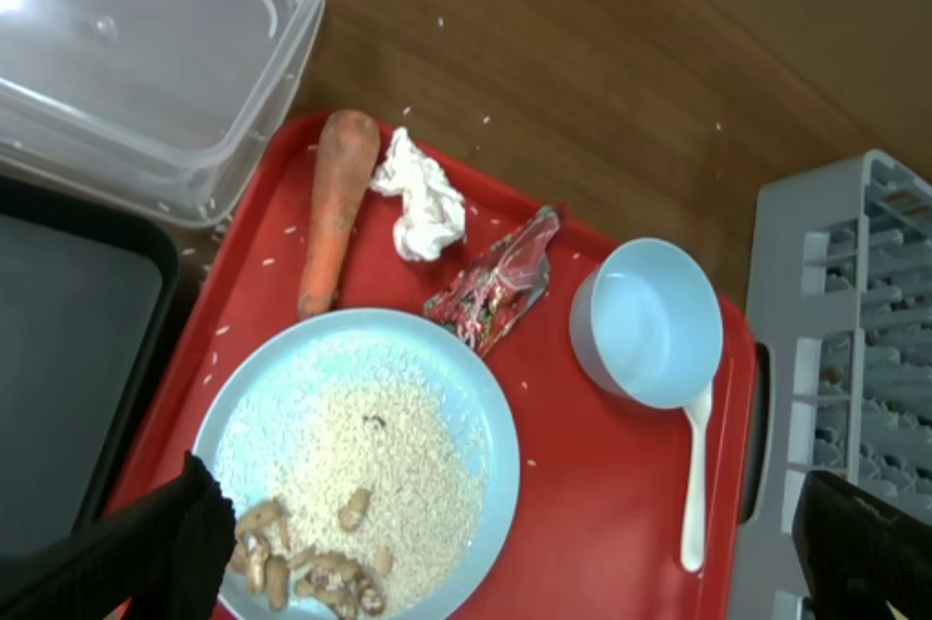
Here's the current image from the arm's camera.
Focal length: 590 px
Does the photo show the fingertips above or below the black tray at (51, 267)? below
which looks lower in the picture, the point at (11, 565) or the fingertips the point at (11, 565)
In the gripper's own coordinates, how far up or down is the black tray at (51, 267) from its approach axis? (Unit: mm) down 46
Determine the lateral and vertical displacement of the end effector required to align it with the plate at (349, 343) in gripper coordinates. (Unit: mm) left 97, then down 109
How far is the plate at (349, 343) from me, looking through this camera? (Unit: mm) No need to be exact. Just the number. 350
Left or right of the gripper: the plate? left
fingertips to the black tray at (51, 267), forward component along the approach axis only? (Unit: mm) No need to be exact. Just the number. 199
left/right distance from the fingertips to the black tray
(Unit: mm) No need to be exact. left 233
